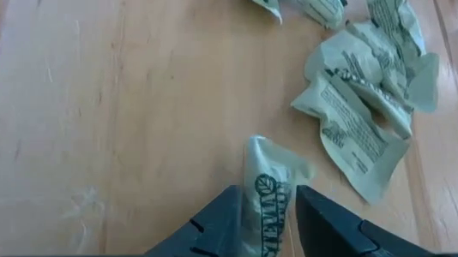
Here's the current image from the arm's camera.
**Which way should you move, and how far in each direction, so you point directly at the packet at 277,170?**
0.0 in right / 0.5 in up

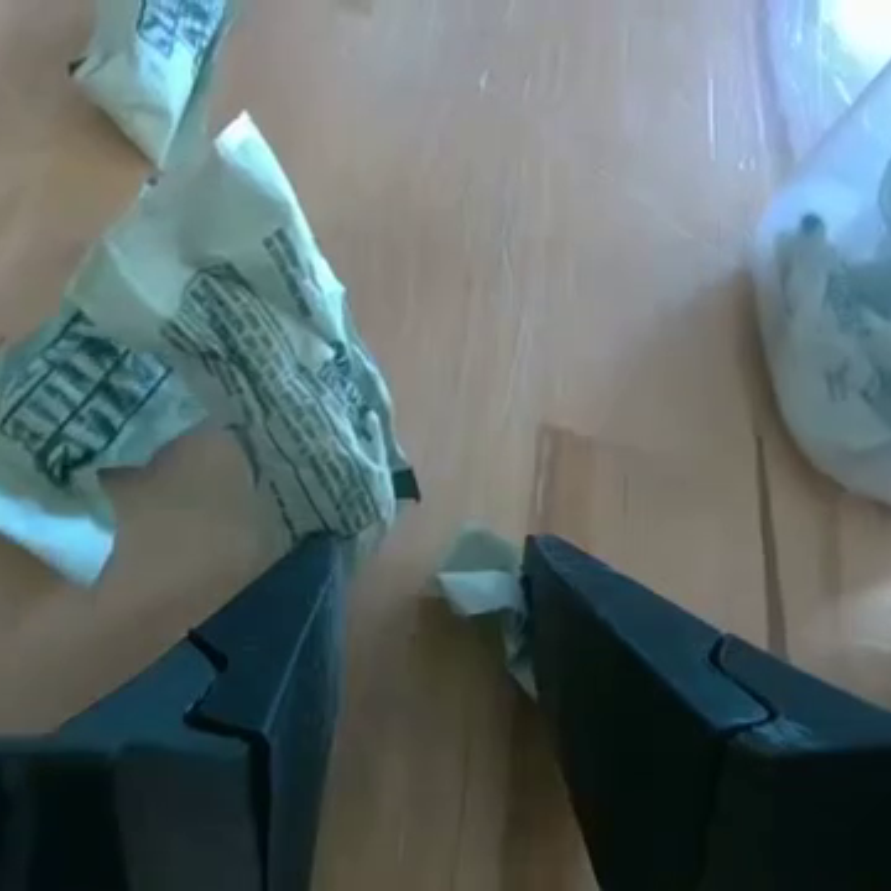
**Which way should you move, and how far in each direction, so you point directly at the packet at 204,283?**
1.2 in left / 1.6 in up

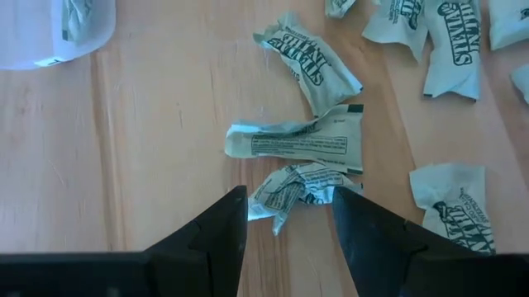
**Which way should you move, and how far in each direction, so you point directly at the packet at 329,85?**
0.7 in right / 1.7 in up

